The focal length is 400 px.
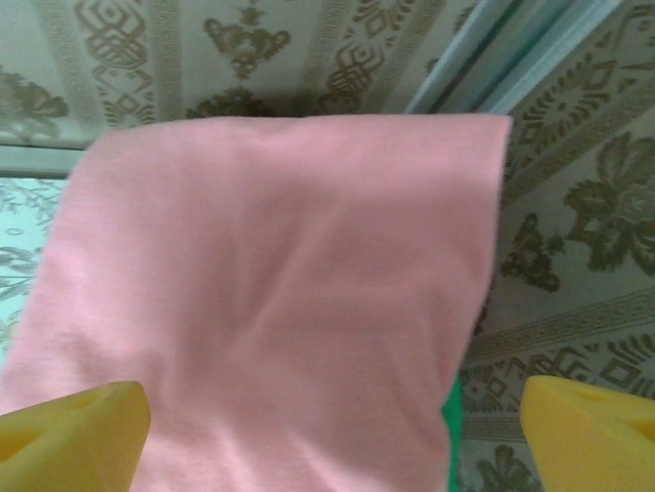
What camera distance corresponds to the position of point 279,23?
22.1 centimetres

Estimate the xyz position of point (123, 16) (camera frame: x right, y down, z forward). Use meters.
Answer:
(-0.107, -0.118, 0.205)

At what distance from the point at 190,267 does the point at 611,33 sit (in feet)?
0.735

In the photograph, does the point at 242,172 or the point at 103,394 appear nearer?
the point at 103,394

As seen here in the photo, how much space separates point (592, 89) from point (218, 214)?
19.4 cm

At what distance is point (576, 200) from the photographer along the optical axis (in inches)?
8.17

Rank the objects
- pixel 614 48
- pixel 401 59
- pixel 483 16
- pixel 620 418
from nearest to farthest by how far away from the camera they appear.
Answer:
pixel 620 418
pixel 614 48
pixel 483 16
pixel 401 59

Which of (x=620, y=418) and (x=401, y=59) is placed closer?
(x=620, y=418)

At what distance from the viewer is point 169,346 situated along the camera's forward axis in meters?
0.152

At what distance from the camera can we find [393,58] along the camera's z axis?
255mm

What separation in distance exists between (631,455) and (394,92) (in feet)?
0.865

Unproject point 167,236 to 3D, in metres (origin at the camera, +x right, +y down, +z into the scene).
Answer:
(-0.066, -0.004, 0.160)

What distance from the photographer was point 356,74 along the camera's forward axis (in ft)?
0.865

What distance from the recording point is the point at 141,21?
20.8 centimetres

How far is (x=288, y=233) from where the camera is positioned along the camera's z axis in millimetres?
170

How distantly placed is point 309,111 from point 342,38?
0.063 meters

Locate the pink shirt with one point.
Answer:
(276, 308)

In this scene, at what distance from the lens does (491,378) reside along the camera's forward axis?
0.263 meters

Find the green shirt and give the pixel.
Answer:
[453,418]
